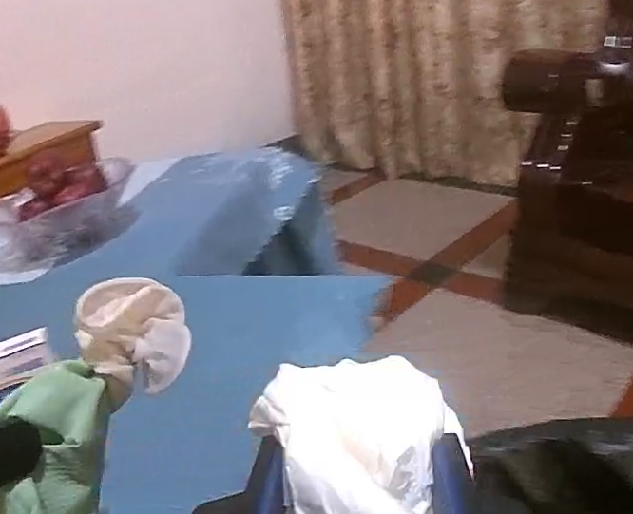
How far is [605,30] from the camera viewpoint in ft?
4.82

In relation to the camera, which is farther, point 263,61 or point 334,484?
point 263,61

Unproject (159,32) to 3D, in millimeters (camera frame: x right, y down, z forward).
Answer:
(-636, -901, 2164)

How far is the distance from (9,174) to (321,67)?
1.57 metres

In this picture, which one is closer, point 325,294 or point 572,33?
point 325,294

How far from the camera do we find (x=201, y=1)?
2273 millimetres

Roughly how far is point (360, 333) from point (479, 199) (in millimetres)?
1732

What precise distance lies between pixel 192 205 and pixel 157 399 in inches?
20.42

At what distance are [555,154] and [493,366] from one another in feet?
1.63

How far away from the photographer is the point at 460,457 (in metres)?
0.11

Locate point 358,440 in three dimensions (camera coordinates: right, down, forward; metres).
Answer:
(0.008, 0.035, 0.108)

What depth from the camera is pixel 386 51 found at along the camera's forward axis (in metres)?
2.32

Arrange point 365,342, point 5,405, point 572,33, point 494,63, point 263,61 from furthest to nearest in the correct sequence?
point 263,61
point 494,63
point 572,33
point 365,342
point 5,405

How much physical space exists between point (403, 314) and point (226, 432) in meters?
1.09

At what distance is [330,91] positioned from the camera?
8.558 ft

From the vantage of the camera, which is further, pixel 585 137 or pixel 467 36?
pixel 467 36

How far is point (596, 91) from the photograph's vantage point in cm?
139.9

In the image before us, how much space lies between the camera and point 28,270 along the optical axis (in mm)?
812

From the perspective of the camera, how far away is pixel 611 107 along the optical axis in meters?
1.43

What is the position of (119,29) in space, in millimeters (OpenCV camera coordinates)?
(-761, -874, 2031)

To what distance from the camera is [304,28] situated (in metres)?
2.57

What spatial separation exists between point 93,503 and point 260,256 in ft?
2.89

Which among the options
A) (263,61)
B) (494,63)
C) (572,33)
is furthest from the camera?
(263,61)
